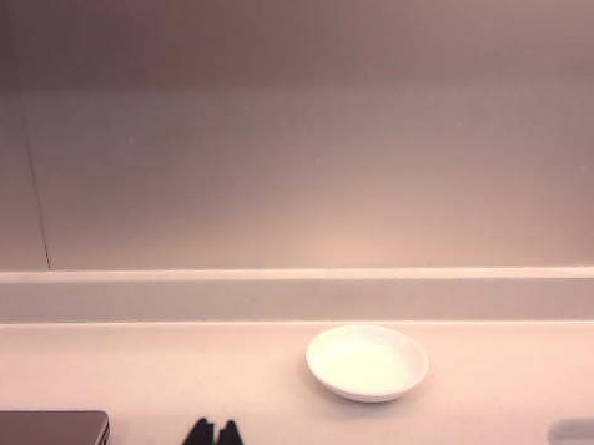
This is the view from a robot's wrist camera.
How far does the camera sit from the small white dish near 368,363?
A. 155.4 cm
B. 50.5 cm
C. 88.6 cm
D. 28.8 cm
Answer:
B.
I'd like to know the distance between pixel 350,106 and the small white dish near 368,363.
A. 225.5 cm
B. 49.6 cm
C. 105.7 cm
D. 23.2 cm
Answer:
D.
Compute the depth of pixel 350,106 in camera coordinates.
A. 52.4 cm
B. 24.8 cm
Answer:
A.
